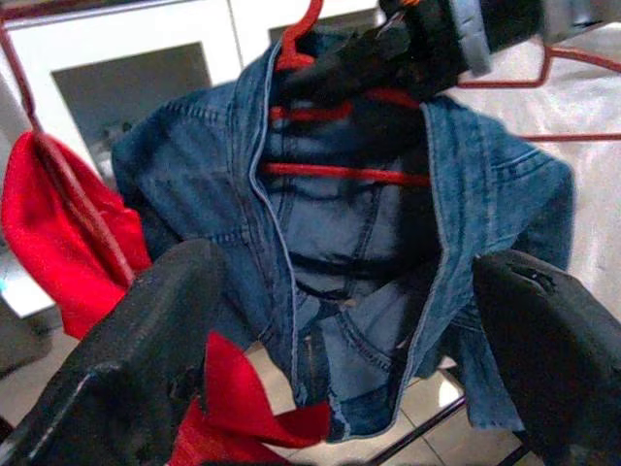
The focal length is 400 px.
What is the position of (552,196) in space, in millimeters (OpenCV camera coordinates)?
(156, -25, 254)

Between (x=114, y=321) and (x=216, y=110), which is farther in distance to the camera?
(x=216, y=110)

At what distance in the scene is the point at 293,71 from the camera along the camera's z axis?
248 millimetres

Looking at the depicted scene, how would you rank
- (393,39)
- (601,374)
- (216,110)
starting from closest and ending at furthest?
1. (601,374)
2. (393,39)
3. (216,110)

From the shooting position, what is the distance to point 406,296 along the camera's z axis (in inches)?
11.39

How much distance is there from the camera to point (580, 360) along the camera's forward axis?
64mm

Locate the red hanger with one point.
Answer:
(335, 170)

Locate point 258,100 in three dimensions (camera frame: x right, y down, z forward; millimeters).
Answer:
(-35, -85, 248)

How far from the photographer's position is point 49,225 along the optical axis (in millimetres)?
220

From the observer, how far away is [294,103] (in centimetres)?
26.4

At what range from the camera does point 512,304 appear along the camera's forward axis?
8.3cm

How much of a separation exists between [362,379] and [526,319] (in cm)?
22.9

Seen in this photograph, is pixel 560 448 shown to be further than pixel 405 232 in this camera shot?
No

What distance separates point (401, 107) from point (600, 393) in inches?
8.84

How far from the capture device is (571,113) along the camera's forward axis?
1.431ft

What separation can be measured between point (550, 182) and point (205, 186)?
0.237 metres

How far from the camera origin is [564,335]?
0.067 metres

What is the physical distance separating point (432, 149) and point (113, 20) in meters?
0.577
